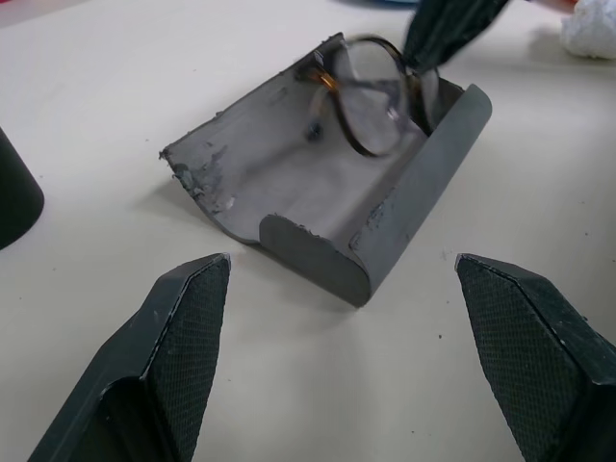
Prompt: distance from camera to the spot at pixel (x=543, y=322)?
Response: About 6.7cm

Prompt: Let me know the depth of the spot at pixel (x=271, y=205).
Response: About 19.7cm

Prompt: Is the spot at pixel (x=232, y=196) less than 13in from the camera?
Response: Yes

